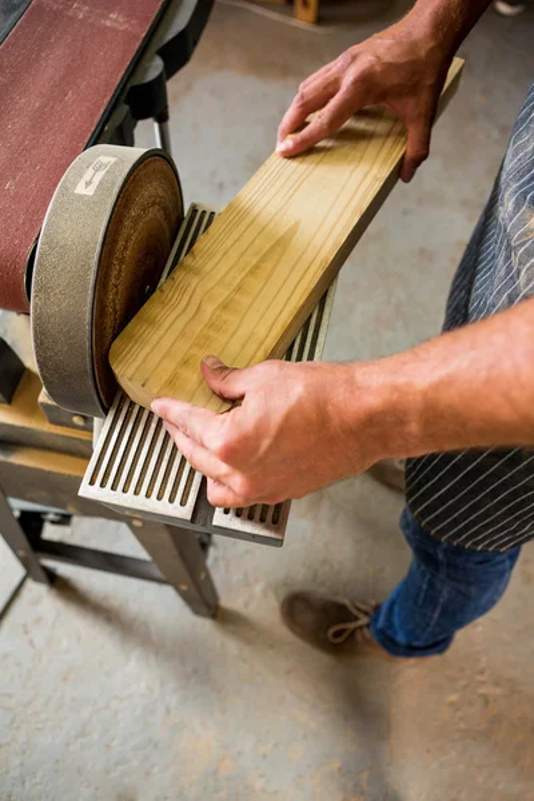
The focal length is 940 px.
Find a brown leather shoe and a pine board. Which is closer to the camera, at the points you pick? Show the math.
Brown leather shoe: at (333, 624), depth ≈ 148.8 cm
Pine board: at (264, 262), depth ≈ 90.1 cm
Depths: 90.1 < 148.8
Answer: pine board
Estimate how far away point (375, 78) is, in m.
0.98
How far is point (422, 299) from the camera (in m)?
1.89
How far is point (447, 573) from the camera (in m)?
1.15
